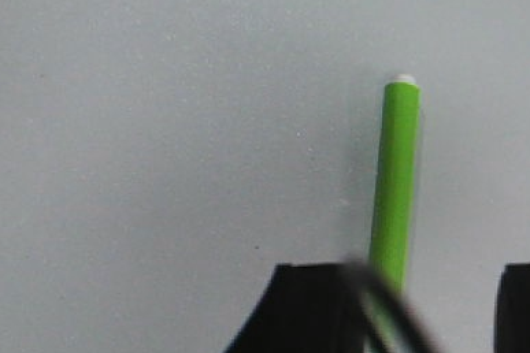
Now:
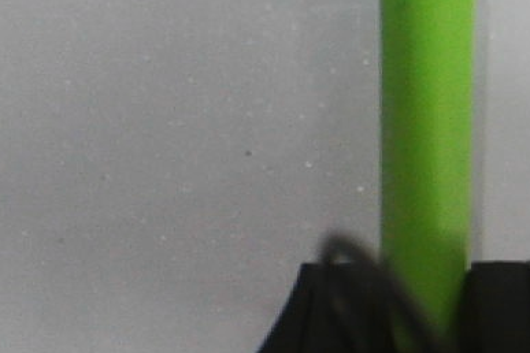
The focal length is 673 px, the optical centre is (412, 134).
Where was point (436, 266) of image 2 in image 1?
[384, 208]
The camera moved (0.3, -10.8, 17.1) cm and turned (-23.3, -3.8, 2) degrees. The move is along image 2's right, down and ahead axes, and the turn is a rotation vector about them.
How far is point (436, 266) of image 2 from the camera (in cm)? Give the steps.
In image 1: (384, 208)
Lens distortion: small
Corrected for the turn = (384, 208) rotated by (23.3, 3.8, -2) degrees = (427, -72)
Parallax in y = -72 - 266 = -338 px
Pixels from centre = -72 - 134 = -206 px
Depth = (focal length * move down - pixels from centre * move ahead) / parallax = (673 * (-10.8) - (-206) * 17.1) / (-338) = (-7268.4 - (-3522.6)) / (-338) = -3745.8 / (-338) = 11.1 cm
